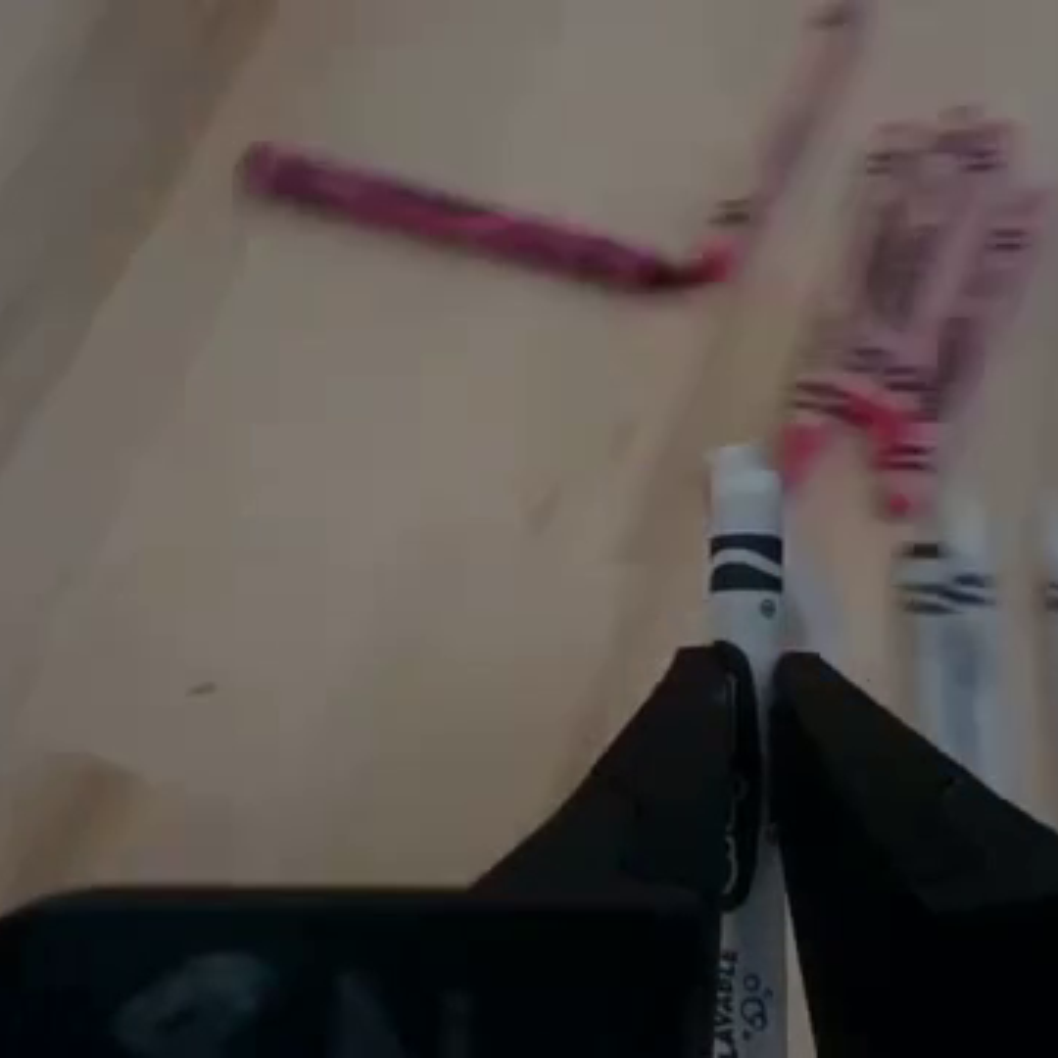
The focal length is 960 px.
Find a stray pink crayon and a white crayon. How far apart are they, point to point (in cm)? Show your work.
Stray pink crayon: at (298, 177), depth: about 19.0 cm
White crayon: at (750, 509), depth: about 11.1 cm
Offset across the image: about 10.8 cm
Depth offset = 19.0 - 11.1 = 7.9 cm
Total distance = sqrt(offset across the image^2 + depth offset^2) = sqrt(10.8^2 + 7.9^2) = 13.4 cm
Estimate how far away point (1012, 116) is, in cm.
23.3
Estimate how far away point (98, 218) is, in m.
0.18
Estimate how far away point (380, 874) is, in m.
0.17
